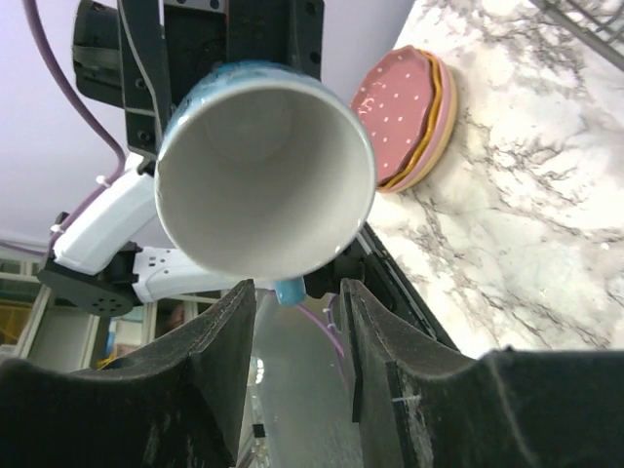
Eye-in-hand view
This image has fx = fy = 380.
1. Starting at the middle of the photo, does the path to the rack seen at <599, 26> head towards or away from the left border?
Away from.
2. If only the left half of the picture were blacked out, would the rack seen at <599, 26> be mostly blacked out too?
No.
